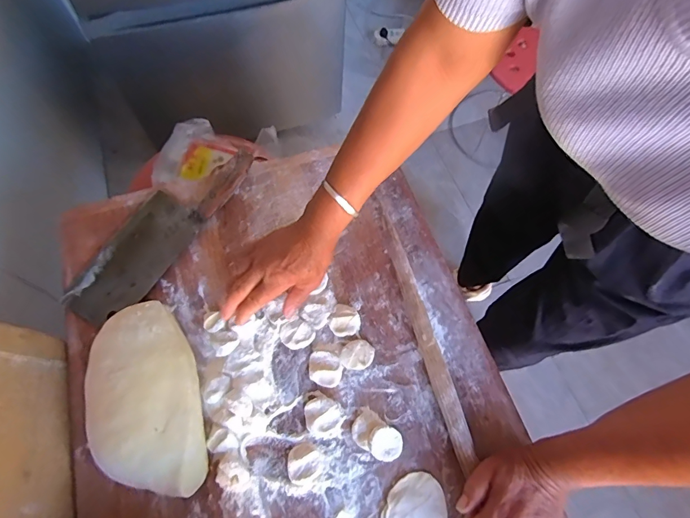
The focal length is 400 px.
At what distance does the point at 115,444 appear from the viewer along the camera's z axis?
403 millimetres

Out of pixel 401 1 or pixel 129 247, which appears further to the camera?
pixel 401 1

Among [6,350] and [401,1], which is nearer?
[6,350]

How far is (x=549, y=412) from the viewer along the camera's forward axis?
3.405ft

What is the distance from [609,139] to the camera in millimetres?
265

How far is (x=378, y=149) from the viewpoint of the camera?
405 mm

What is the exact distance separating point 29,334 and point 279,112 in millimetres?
1018

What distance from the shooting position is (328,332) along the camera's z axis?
0.50 meters

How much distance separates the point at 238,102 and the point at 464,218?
2.525ft

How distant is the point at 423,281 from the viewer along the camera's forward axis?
0.54 metres

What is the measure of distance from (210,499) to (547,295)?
1.772 feet

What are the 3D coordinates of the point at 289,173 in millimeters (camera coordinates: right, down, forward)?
(-82, -126, 595)

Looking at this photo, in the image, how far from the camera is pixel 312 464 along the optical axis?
17.08 inches

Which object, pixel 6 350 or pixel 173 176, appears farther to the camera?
pixel 173 176

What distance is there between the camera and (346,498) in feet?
1.40

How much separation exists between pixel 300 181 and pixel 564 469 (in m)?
0.47

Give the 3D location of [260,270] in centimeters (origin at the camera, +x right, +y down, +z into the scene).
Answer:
(-9.4, 1.2, 44.9)

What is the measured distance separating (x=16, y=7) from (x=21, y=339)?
1.10 m

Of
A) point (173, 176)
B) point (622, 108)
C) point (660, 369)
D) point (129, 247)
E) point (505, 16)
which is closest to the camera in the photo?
point (622, 108)

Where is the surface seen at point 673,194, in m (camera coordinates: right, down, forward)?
(0.203, -0.040, 0.249)

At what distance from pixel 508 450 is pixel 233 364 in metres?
0.32

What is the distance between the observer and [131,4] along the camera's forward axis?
875 mm

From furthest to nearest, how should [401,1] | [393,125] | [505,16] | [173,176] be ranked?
[401,1] > [173,176] > [393,125] > [505,16]
